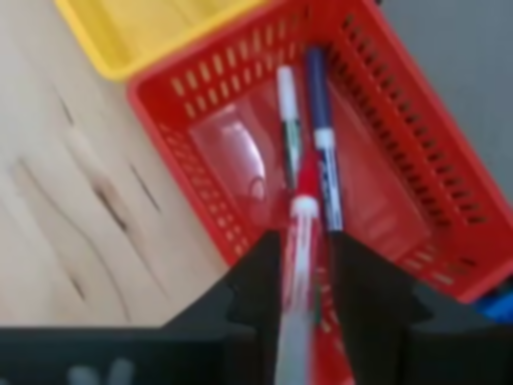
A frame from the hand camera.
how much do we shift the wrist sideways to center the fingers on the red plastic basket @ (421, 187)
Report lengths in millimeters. right 74
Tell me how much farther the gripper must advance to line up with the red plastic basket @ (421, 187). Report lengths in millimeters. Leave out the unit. 100
